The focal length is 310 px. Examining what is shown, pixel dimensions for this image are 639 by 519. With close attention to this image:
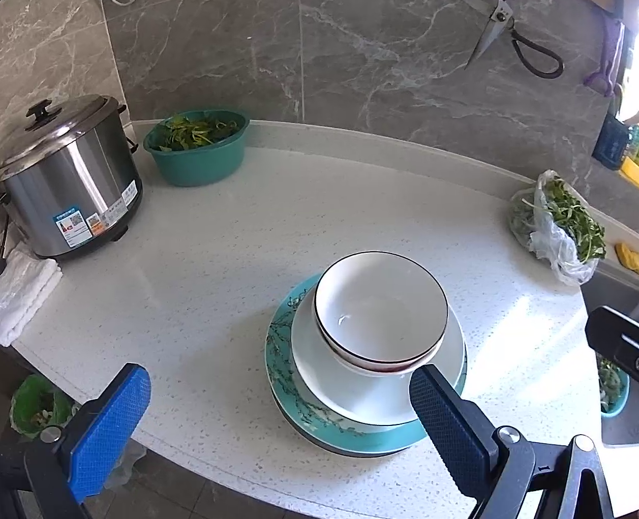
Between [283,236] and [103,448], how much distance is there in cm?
37.3

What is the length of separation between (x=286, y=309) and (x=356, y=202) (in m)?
0.248

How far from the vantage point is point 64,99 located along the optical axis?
40.0 cm

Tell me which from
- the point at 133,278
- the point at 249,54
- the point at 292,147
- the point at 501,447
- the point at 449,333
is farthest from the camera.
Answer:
the point at 292,147

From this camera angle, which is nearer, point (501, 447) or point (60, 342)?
point (501, 447)

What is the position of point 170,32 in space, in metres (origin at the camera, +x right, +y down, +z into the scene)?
(-0.266, -0.447, 0.436)

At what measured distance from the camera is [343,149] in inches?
21.94

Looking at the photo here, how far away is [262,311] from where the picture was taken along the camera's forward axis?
34.0cm

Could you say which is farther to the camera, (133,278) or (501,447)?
(133,278)

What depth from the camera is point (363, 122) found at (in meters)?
0.522

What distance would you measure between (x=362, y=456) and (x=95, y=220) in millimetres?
426

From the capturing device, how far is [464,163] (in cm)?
50.7

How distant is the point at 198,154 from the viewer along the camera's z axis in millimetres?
440

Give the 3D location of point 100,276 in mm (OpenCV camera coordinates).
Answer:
(-300, 19, 359)

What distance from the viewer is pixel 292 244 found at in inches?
16.31

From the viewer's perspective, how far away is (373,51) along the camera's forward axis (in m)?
0.422

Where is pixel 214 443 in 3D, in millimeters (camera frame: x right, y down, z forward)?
(-92, 167, 239)

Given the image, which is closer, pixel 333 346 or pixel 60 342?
pixel 333 346

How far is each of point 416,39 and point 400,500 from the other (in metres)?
0.587

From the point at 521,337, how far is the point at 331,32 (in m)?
0.520

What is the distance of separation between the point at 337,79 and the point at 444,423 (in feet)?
1.734

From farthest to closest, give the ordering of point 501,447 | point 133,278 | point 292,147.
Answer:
1. point 292,147
2. point 133,278
3. point 501,447

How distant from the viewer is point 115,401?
0.240ft
